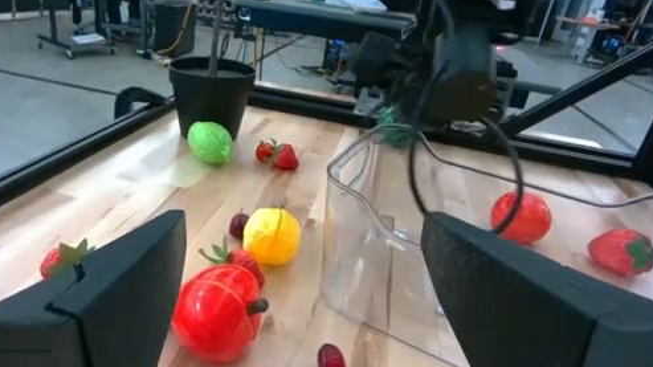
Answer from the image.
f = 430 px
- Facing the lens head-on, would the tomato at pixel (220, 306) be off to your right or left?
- Right
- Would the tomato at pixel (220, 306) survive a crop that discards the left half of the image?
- No
